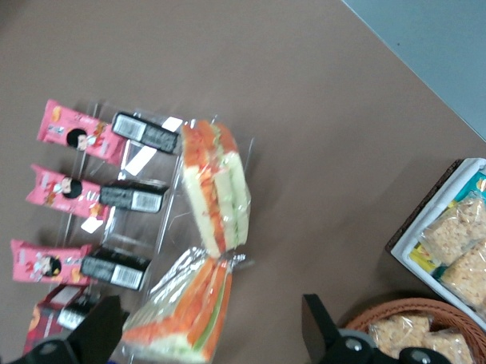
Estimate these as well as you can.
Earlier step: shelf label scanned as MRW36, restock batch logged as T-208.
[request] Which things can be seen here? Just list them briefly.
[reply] Wrapped sandwiches, pink packets, black packets, clear holder, tray, woven basket, bagged snacks, gripper fingers
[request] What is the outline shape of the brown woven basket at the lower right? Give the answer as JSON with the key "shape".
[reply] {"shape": "round"}
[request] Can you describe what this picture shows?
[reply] A gripper's view looks down on a brownish-grey surface with wrapped sandwiches, pink and black packets in a clear holder, and more packaged food in a tray and a woven basket.
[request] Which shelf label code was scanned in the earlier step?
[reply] MRW36
[request] Relative to the hand, does the sandwich @ (187, 311) fall on the left or right? Use a full sentence.
[reply] Aligning the TCP with the sandwich @ (187, 311) requires a shift to the left.
[request] Can you tell how far the sandwich @ (187, 311) is from the camera? Use a full sentence.
[reply] The sandwich @ (187, 311) sits 10.8 in from the camera.
[request] How should the TCP move vertically in its camera image, up or down, to point straight at the sandwich @ (187, 311)? Use a full sentence.
[reply] For the fingers to point right at the sandwich @ (187, 311), the wrist-cam view says move down.
